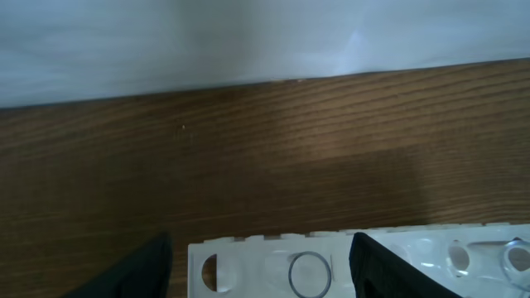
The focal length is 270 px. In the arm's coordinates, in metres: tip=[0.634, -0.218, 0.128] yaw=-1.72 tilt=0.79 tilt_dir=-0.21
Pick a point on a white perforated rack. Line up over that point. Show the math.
White perforated rack: pixel (460, 253)
Spot straight below the gripper: (259, 246)
Offset right in the picture ≈ 0.099 m
Offset up in the picture ≈ 0.000 m
Picture right, in the arm's axes = (cos(yaw), sin(yaw)) = (cos(-1.72), sin(-1.72)) = (-0.149, -0.989)
Picture up, in the arm's axes = (-sin(yaw), cos(yaw)) = (0.989, -0.149)
Move = offset right × picture right + offset up × picture up = 0.099 × (-0.149, -0.989) + 0.000 × (0.989, -0.149) = (-0.015, -0.098) m
New position = tip + move = (0.634, -0.218) + (-0.015, -0.098) = (0.619, -0.316) m
Distance to move = √((-0.015)² + (-0.098)²) = 0.099 m
Lined up already (within 0.02 m)? 0.099 ≥ 0.02, so no
